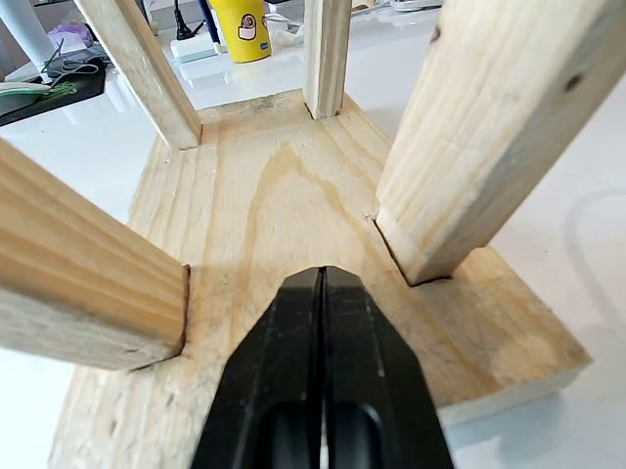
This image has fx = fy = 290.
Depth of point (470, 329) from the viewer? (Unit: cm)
8.9 centimeters
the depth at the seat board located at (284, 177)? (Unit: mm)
162 millimeters
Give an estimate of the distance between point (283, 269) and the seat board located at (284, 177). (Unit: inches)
2.6 inches
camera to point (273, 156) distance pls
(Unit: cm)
17.9 centimeters
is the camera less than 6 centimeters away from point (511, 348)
no
